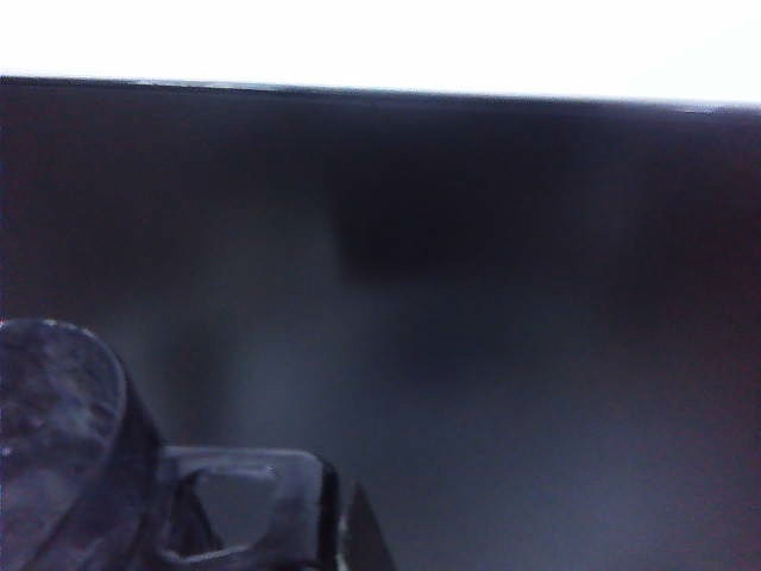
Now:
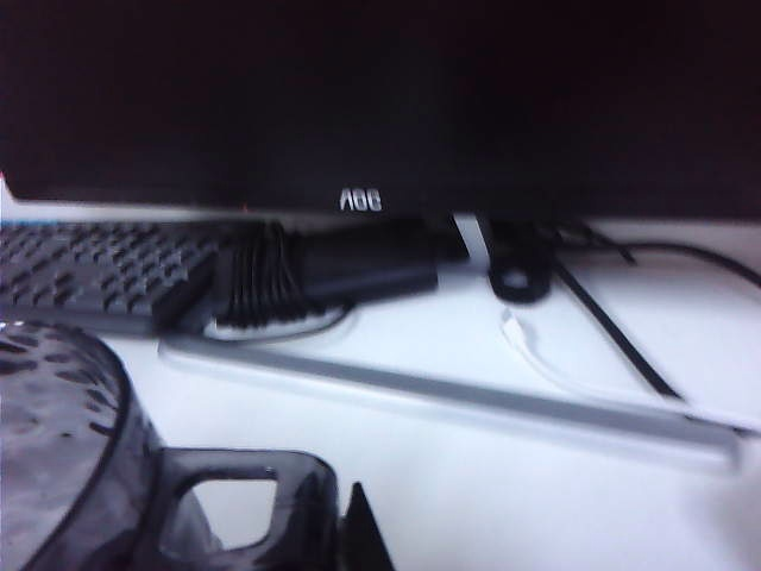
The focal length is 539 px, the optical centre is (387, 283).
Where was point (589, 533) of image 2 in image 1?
out of view
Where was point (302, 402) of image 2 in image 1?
out of view
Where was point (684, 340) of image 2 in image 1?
out of view
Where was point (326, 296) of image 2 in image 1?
out of view
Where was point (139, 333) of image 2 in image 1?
out of view
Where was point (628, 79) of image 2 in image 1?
out of view
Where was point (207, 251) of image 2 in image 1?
out of view
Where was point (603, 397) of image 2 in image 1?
out of view
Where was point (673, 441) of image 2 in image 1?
out of view
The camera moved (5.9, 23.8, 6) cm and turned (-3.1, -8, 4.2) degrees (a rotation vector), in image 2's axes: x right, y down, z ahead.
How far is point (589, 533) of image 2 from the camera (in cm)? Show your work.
In image 1: out of view, so can't triangulate
Depth: about 20.9 cm
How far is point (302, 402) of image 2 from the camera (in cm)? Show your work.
In image 1: out of view, so can't triangulate
Depth: about 29.1 cm
